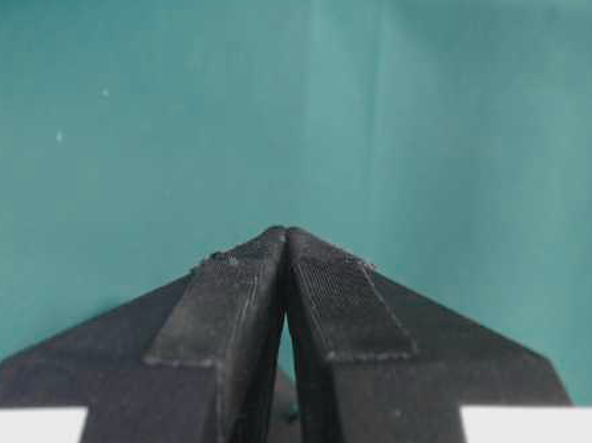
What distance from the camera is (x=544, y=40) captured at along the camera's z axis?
44.5 centimetres

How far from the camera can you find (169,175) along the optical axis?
0.433m

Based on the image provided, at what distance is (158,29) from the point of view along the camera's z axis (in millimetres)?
424

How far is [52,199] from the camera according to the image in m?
0.428

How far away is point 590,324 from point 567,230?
2.12 inches

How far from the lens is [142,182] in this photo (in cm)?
43.2

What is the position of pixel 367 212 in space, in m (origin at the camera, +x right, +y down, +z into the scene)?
(0.037, -0.005, 0.445)

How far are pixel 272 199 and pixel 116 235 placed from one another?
0.083 meters

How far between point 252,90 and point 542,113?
0.154m

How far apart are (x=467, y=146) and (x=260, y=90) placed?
113 mm

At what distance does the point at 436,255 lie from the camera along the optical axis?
17.80 inches

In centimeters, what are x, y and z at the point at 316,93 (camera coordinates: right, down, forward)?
(1.1, -6.6, 43.6)

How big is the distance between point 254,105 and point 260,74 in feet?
0.052

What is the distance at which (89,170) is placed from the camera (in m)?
0.428

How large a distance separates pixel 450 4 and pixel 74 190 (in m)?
0.216

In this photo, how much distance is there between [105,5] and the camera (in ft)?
1.377

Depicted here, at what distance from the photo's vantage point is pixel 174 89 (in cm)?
42.8

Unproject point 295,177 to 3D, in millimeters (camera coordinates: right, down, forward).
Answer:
(0, -23, 439)
